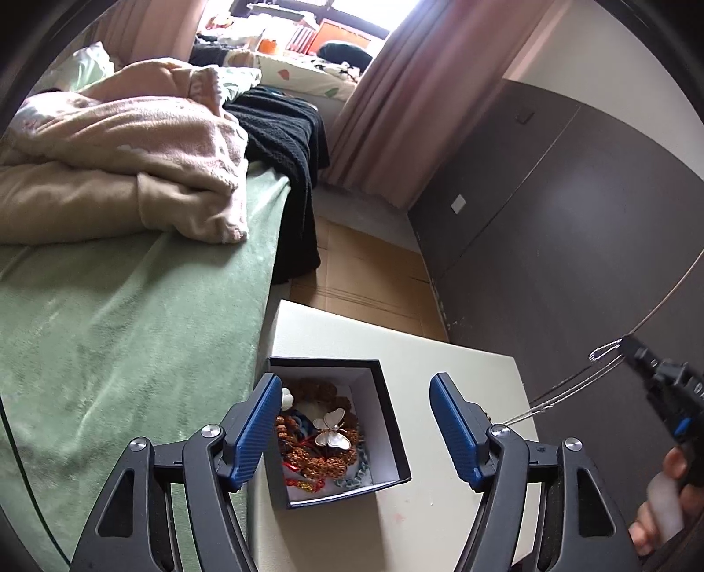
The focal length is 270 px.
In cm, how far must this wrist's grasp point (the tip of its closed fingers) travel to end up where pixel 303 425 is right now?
11.0

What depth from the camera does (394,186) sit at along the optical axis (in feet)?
4.996

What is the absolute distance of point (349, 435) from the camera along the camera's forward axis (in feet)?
0.707

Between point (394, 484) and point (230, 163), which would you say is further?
point (230, 163)

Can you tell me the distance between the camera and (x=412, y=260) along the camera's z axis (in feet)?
4.582

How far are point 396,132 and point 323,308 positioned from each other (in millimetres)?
1061

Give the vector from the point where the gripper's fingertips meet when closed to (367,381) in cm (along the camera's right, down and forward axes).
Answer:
(1.3, 3.5, 11.4)

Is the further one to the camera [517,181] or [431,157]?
[431,157]

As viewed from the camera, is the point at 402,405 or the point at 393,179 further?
the point at 393,179

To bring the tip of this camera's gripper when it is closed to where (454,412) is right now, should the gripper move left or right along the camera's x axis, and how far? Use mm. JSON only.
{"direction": "right", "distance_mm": 37}

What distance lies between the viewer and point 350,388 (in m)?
0.266

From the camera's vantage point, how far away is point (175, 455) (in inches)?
2.46

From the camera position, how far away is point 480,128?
114.9 cm

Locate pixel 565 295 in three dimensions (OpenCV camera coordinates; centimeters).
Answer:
(65.4, -3.2, 65.2)

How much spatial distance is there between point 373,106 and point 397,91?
0.153 m

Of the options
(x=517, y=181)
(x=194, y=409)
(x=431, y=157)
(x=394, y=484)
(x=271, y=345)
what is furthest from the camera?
(x=431, y=157)

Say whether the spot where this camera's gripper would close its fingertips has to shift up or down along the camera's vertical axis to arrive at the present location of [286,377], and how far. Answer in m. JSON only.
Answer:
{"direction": "down", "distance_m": 0.026}

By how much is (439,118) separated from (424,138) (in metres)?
0.153

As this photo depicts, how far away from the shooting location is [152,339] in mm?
206

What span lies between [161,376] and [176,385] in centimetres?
1.7

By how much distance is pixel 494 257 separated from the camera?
3.213 feet

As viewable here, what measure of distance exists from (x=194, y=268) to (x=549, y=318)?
0.911 m

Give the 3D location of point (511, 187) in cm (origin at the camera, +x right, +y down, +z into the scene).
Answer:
(67.1, -50.5, 93.3)

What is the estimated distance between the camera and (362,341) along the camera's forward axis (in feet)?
1.076

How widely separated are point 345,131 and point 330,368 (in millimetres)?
1389

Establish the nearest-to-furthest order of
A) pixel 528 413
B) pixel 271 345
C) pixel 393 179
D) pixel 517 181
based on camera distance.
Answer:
pixel 271 345
pixel 528 413
pixel 517 181
pixel 393 179

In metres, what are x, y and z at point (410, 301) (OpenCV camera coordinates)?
(0.246, -0.020, 1.168)
